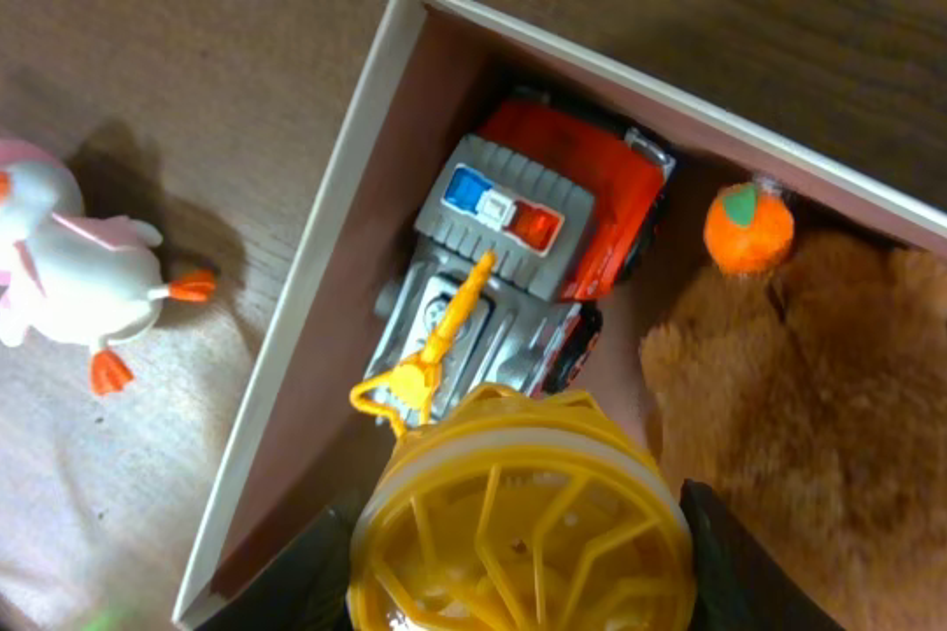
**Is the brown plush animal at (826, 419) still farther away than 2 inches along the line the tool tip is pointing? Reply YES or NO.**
NO

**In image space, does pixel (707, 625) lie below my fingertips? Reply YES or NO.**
YES

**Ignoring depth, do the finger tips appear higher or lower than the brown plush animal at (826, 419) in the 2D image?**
lower

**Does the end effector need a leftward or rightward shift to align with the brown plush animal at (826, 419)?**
right

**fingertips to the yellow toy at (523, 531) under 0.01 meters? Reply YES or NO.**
NO

